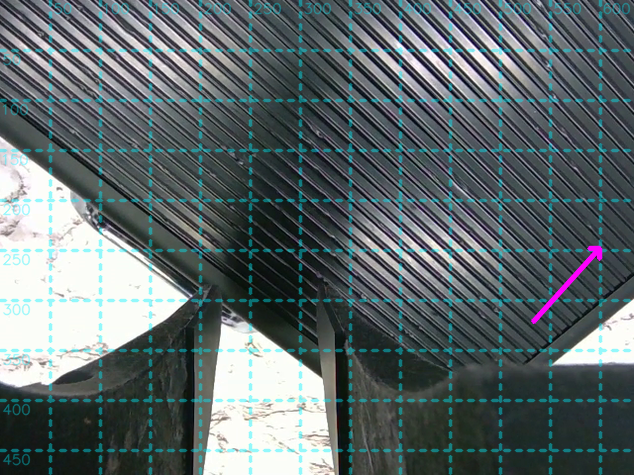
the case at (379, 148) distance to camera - 152 millimetres
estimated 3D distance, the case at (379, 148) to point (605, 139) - 77 millimetres
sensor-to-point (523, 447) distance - 32 millimetres
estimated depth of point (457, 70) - 145 millimetres
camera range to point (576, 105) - 149 millimetres
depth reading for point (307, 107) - 144 millimetres
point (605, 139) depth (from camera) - 153 millimetres
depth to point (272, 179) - 152 millimetres
